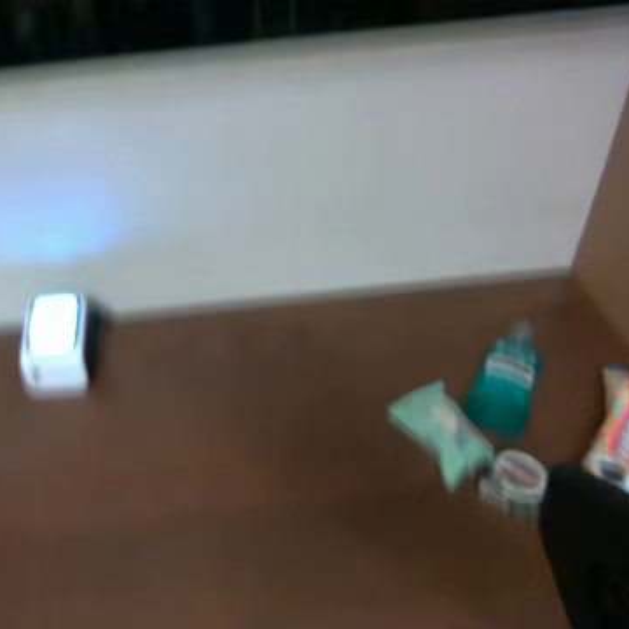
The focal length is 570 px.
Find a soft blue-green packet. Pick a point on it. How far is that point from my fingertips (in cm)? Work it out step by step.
Where the fingertips would meet: pixel (238, 520), depth: about 9.5 cm
Soft blue-green packet: pixel (425, 413), depth: about 71.0 cm
Ahead = object depth - fingertip depth = 71.0 - 9.5 = 61.5 cm
Right of the fingertips: about 23.3 cm
Down from the fingertips: about 9.2 cm
Straight-line distance = sqrt(ahead^2 + right^2 + down^2) = sqrt(61.5^2 + 23.3^2 + 9.2^2) = 66.4 cm
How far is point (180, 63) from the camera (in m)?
0.677
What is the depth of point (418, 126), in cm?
74.6
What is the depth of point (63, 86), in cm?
67.8
